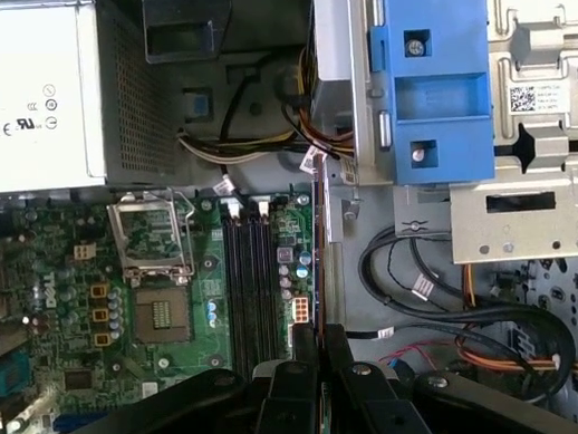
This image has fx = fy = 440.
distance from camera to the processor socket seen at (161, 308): 12.9 in
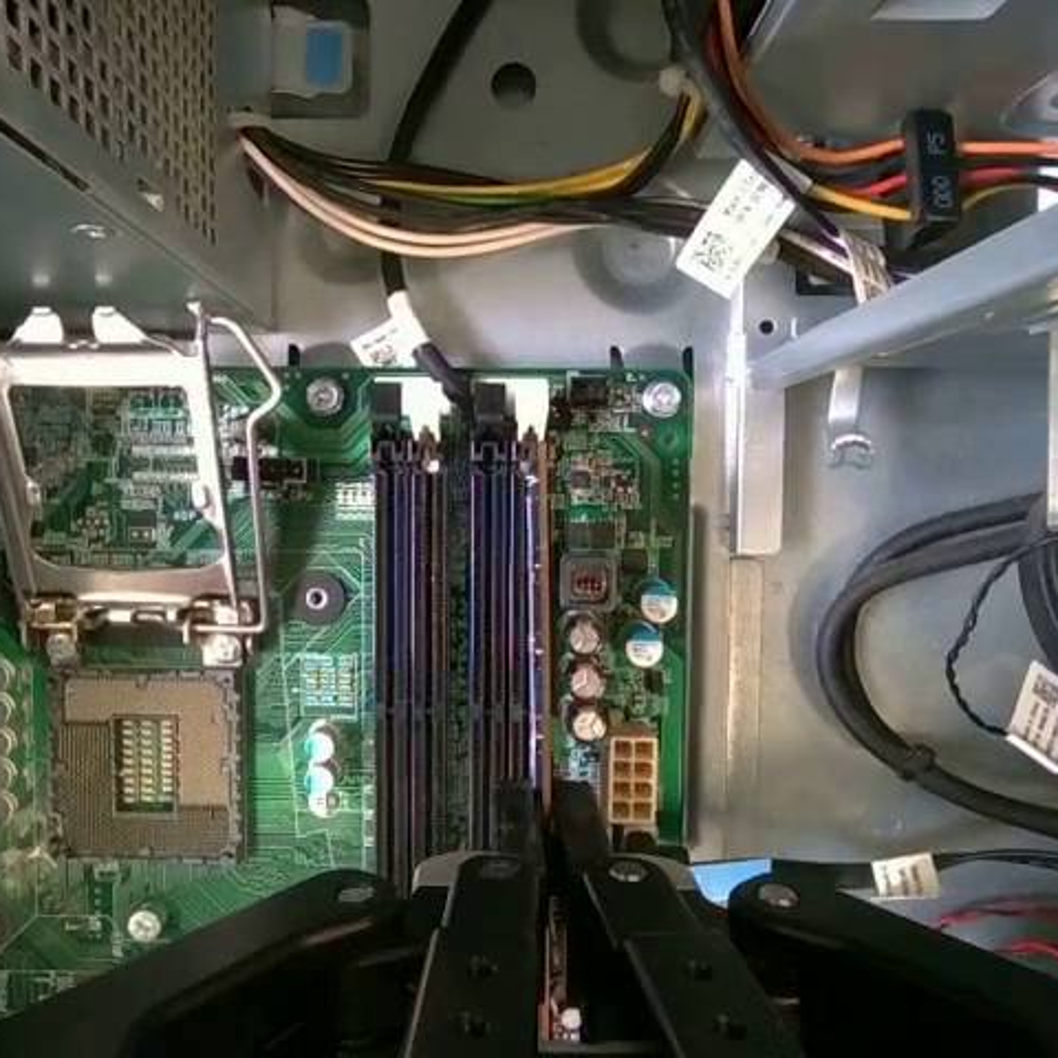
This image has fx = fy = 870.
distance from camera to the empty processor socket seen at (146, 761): 7.5 in
